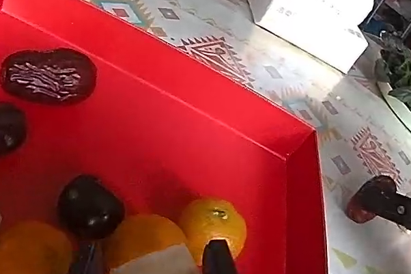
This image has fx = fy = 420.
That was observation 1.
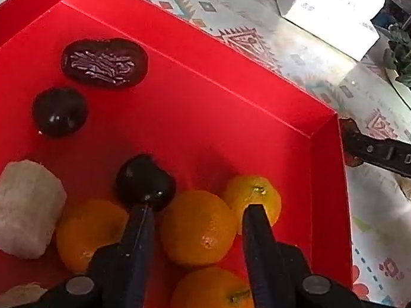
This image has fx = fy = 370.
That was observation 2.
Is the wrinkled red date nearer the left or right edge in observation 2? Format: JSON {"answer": "left"}
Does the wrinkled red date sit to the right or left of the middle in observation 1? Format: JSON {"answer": "left"}
